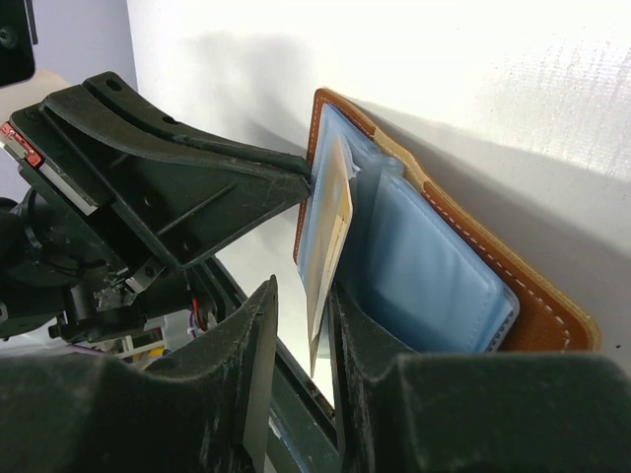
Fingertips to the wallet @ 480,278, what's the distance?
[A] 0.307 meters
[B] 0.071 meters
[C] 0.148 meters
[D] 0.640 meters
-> [B] 0.071 meters
